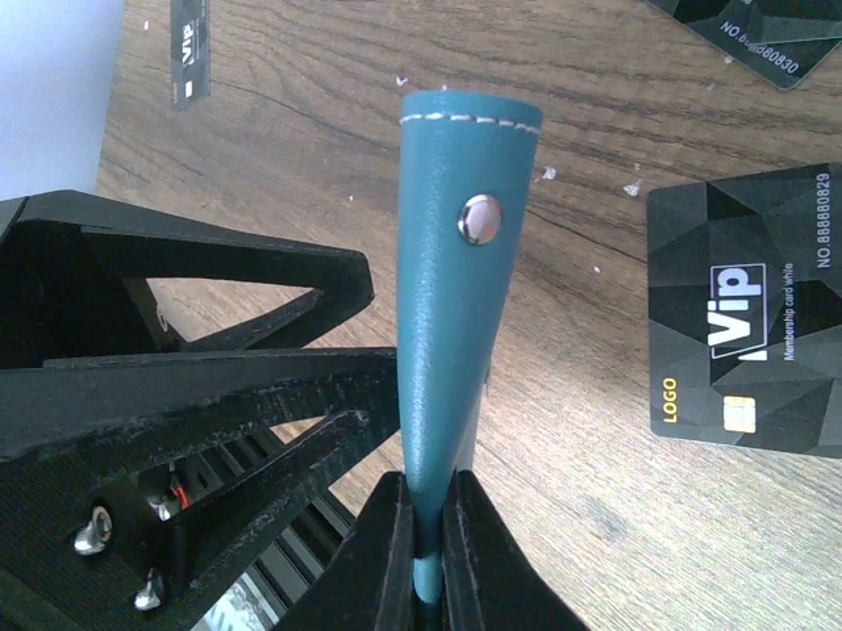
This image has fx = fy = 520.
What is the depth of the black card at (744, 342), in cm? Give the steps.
Actual span ≈ 8.5 cm
Endpoints: (744, 176), (744, 446)
Span in pixels = 446 - 176 = 270 px
Distance from the camera = focal length · actual span / span in pixels = 520 · 8.5 / 270 = 16.4 cm
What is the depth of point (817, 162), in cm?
14.8
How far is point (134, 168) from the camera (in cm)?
43.5
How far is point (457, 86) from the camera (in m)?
0.227
